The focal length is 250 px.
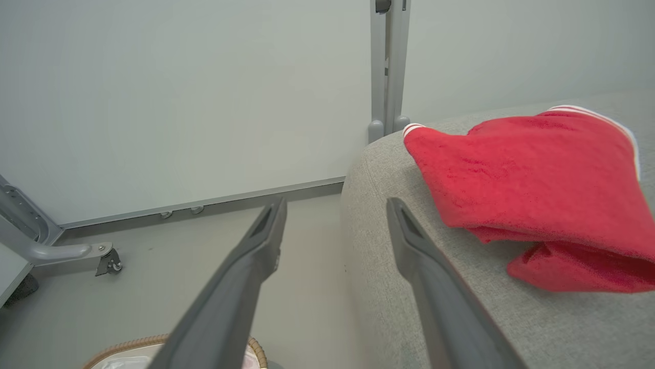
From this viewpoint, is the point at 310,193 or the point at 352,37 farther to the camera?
the point at 310,193

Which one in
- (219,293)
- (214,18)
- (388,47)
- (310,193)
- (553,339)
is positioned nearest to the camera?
(219,293)

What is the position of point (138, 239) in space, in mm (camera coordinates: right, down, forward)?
(-598, 115, 781)

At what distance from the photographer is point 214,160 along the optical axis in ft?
2.181

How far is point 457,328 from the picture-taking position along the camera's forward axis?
2.32 inches

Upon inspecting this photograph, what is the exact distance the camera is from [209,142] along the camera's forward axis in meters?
0.632

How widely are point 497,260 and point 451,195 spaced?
0.197 ft

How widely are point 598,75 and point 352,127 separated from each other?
678 mm

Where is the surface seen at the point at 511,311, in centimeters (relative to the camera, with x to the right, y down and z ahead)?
(11.9, 7.1, 16.0)

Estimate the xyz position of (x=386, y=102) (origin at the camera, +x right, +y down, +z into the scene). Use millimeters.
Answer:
(143, -248, 623)

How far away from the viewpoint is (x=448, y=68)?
23.03 inches

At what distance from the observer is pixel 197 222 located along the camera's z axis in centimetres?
80.7

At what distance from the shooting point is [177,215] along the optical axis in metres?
0.843

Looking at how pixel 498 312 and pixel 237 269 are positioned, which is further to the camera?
pixel 498 312

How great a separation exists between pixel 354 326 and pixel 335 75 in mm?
542

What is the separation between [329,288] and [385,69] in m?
0.518

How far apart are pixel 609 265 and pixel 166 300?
75.5cm

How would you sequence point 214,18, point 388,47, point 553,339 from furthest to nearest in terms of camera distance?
point 388,47
point 214,18
point 553,339

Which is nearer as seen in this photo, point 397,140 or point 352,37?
point 397,140

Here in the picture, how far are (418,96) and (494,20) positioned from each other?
21.1 centimetres

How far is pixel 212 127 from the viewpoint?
0.609 meters

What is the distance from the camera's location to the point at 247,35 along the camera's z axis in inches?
19.50

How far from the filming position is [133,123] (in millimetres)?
576
